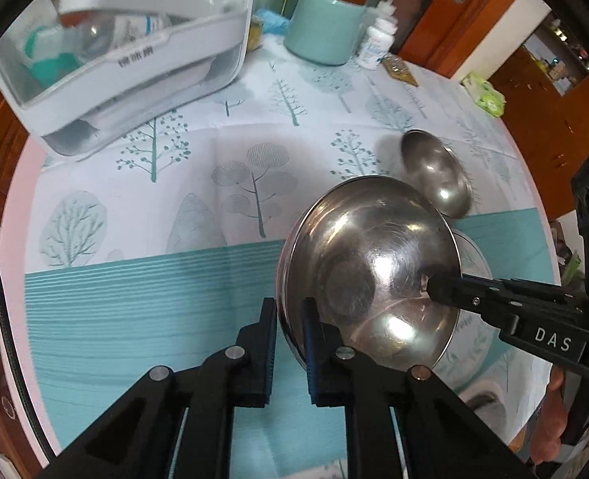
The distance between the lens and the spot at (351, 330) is 14.4cm.
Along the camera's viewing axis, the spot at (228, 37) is 17.5cm out.
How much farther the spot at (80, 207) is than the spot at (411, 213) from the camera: 3.8cm.
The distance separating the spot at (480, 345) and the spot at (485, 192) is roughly 25.8cm.
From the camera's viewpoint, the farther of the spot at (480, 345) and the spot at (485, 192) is the spot at (485, 192).
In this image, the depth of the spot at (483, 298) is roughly 10.6cm.
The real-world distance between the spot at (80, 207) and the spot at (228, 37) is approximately 22.8cm.
